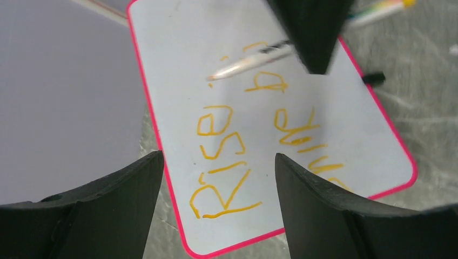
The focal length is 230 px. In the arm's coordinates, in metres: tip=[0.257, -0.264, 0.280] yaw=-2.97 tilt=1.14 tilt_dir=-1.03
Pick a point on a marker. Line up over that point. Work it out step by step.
Marker: at (277, 48)
Spot straight below the gripper: (314, 159)
Gap right in the image ≈ 0.035 m, after correcting for the viewing angle (in raw pixels, the point is left of the landing spot)
Gap up in the image ≈ 0.069 m
Image right, in the arm's axes = (cos(yaw), sin(yaw)) = (cos(-2.97), sin(-2.97)) = (-0.985, -0.171)
Image up, in the arm's axes = (-sin(yaw), cos(yaw)) = (0.171, -0.985)
Move = gap right × image right + gap up × image up = 0.035 × (-0.985, -0.171) + 0.069 × (0.171, -0.985) = (-0.023, -0.074) m
Target = tip + move = (0.257, -0.264) + (-0.023, -0.074) = (0.234, -0.338) m
Distance to move = √((-0.023)² + (-0.074)²) = 0.077 m
Lined up to begin with (within 0.02 m)? 0.077 ≥ 0.02, so no
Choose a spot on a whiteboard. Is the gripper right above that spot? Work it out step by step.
Whiteboard: at (275, 110)
Spot straight below the gripper: (314, 159)
Gap right in the image ≈ -0.044 m
Gap up in the image ≈ 0.066 m
Image right, in the arm's axes = (cos(yaw), sin(yaw)) = (cos(-2.97), sin(-2.97)) = (-0.985, -0.171)
Image up, in the arm's axes = (-sin(yaw), cos(yaw)) = (0.171, -0.985)
Move = gap right × image right + gap up × image up = -0.044 × (-0.985, -0.171) + 0.066 × (0.171, -0.985) = (0.055, -0.057) m
Target = tip + move = (0.257, -0.264) + (0.055, -0.057) = (0.312, -0.321) m
Distance to move = √(0.055² + (-0.057)²) = 0.079 m
Lined up (within 0.02 m)? 0.079 ≥ 0.02, so no
